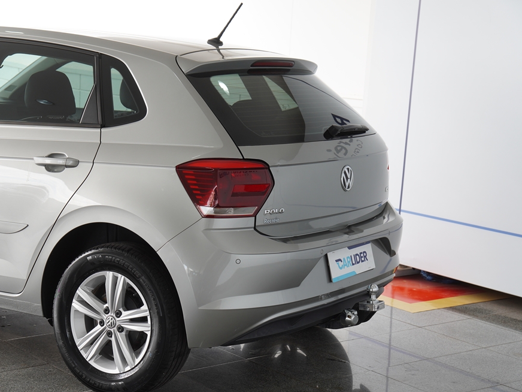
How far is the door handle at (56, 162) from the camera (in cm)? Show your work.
Edge pixels: (34, 163), (79, 160)
Physical span ~ 18.0 cm
Apparent span = sqrt((79 - 34)**2 + (163 - 160)**2) = 45 px
Focal length ~ 1090 px
Distance = focal length * physical span / apparent span = 1090 * 18.0 / 45 = 436.0 cm
